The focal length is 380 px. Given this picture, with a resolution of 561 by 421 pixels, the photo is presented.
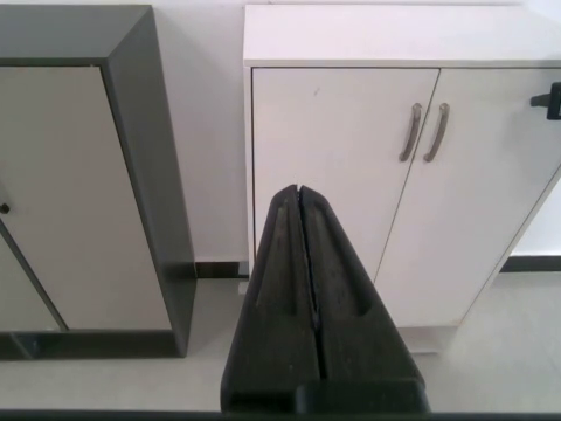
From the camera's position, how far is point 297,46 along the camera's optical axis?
0.472 m

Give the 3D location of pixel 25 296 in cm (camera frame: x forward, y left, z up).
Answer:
(70.3, 48.1, -16.2)

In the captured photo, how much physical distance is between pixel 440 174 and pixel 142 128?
0.436 m

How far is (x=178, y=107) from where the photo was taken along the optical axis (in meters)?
0.746

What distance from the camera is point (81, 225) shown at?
584 millimetres

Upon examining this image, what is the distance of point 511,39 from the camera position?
51.9cm

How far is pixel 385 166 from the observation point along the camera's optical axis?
55.0cm

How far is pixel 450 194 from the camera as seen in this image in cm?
59.2

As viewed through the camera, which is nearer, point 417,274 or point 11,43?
point 11,43

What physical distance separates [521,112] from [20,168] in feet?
2.194

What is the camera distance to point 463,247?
67.4 cm

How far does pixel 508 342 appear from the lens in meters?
0.955

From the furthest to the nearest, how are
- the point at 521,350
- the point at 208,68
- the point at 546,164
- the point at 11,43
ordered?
the point at 521,350 > the point at 208,68 > the point at 546,164 > the point at 11,43

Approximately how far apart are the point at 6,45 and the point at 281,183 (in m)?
0.379

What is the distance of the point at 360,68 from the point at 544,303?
93.3cm

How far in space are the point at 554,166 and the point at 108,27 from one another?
0.652 meters

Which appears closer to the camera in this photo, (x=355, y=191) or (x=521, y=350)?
(x=355, y=191)

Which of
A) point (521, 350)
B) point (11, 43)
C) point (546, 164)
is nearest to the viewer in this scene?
point (11, 43)

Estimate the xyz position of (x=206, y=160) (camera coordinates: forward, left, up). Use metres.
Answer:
(0.827, 0.161, 0.107)

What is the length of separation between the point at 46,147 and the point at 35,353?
0.607m

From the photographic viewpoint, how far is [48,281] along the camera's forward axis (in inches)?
26.62

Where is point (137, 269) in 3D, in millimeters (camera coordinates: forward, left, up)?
(660, 250, -103)
